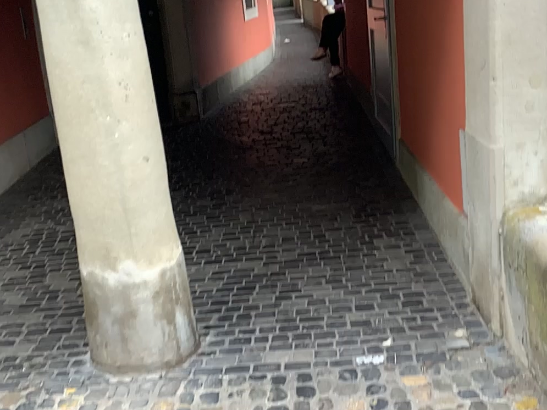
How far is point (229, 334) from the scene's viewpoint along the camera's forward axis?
3982 millimetres

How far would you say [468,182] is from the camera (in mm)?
3621

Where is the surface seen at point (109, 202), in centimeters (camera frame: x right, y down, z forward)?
(-62, -1, 332)

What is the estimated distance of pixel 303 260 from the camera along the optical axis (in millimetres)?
4863

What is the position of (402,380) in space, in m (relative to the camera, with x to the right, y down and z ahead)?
(0.51, 0.69, 3.40)

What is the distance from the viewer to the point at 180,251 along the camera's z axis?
356 cm

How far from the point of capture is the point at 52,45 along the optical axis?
320 centimetres

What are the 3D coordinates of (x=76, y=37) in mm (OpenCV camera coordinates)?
(-701, -595, 3182)

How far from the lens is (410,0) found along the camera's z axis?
5034mm

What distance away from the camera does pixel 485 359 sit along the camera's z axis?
11.4 feet

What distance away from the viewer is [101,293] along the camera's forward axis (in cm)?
341

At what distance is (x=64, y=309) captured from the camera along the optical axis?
4436mm
